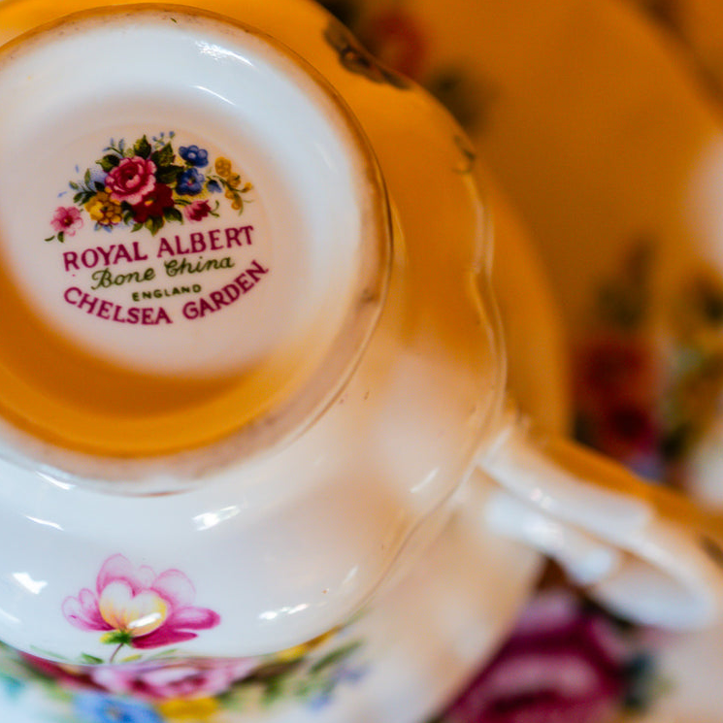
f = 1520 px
Q: What's the distance to the teacup handle at (607, 529) from the camera position?
A: about 6.2 inches
Q: Estimate the camera's range to the teacup at (202, 349).
A: about 5.7 inches
